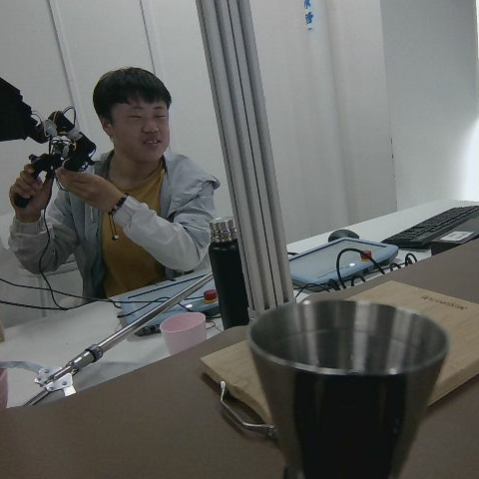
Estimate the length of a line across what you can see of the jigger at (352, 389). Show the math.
Real size ≈ 3.6 cm
Edge pixels: (263, 389), (431, 389)
Size in pixels = 431 - 263 = 168 px
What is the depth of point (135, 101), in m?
1.201
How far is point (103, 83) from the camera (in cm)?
119.2
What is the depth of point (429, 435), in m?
0.402
